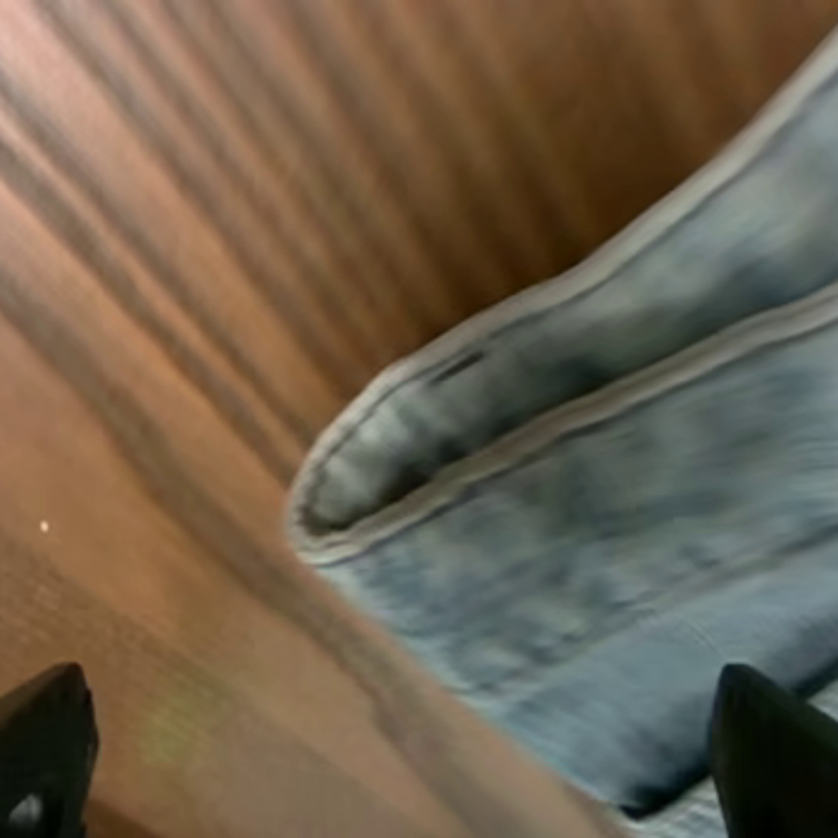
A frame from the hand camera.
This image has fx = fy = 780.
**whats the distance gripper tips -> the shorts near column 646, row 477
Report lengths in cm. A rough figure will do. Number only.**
5

